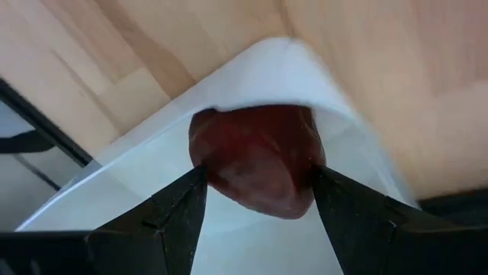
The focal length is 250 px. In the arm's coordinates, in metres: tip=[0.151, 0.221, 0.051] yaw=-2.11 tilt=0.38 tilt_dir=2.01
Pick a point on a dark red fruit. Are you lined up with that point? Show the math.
Dark red fruit: pixel (259, 156)
Where the gripper would land: (267, 179)
Gap right in the image ≈ -0.003 m
Gap up in the image ≈ 0.015 m
Image right, in the arm's axes = (cos(yaw), sin(yaw)) = (cos(-2.11), sin(-2.11)) = (-0.513, -0.858)
Image up, in the arm's axes = (-sin(yaw), cos(yaw)) = (0.858, -0.513)
Move = gap right × image right + gap up × image up = -0.003 × (-0.513, -0.858) + 0.015 × (0.858, -0.513) = (0.014, -0.005) m
New position = tip + move = (0.151, 0.221) + (0.014, -0.005) = (0.165, 0.216) m
Distance to move = √(0.014² + (-0.005)²) = 0.015 m
Lined up (within 0.02 m)? 0.015 < 0.02, so yes
